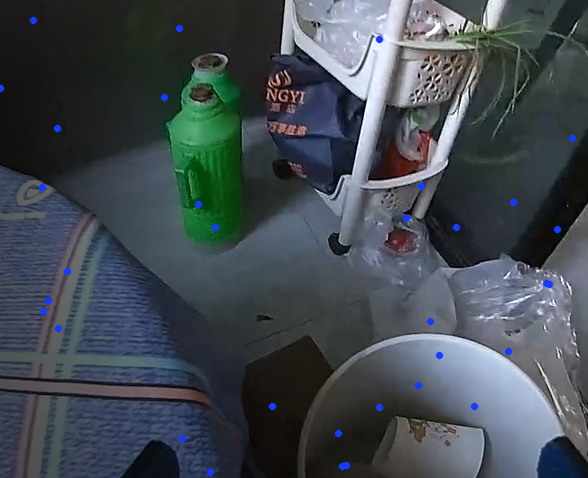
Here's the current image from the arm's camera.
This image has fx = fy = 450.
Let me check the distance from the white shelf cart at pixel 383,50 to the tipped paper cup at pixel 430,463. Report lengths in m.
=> 0.548 metres
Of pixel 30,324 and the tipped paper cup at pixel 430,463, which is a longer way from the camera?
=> The tipped paper cup at pixel 430,463
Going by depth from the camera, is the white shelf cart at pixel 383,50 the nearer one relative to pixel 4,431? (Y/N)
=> N
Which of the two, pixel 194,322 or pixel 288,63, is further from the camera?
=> Pixel 288,63
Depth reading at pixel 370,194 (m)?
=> 0.841 metres
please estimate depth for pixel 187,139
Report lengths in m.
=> 0.755 metres
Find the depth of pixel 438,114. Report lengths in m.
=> 0.828 metres
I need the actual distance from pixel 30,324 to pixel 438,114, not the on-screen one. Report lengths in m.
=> 0.807 metres
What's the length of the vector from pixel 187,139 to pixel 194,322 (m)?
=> 0.598 metres
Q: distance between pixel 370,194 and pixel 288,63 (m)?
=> 0.298 metres
